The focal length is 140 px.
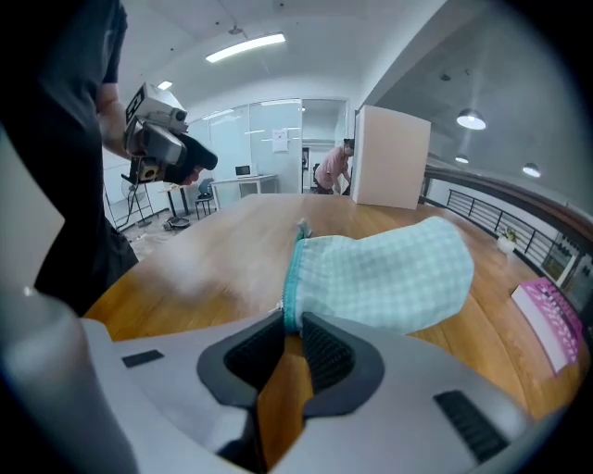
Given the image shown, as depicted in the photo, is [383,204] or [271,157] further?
[271,157]

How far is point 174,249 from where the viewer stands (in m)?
0.214

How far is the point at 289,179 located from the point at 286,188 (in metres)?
0.216

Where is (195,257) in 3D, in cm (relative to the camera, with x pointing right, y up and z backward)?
(-15.6, -2.5, -19.2)

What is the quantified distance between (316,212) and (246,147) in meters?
3.153

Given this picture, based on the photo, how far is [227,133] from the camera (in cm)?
245.8

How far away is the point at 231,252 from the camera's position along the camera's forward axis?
0.205 meters

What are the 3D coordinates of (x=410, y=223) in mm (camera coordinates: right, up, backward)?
(301, 49, -306)

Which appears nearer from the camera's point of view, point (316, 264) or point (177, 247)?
point (316, 264)

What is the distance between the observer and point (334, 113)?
2599 mm

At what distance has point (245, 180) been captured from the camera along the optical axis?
7.440 feet

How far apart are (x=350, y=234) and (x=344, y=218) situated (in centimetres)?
9.0

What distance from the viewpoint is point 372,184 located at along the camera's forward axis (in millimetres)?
411

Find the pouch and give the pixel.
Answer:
(379, 277)

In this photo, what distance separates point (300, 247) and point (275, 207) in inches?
10.20

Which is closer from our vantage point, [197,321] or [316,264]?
[197,321]

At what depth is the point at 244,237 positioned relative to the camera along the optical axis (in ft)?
0.807

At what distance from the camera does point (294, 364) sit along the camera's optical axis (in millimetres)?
82
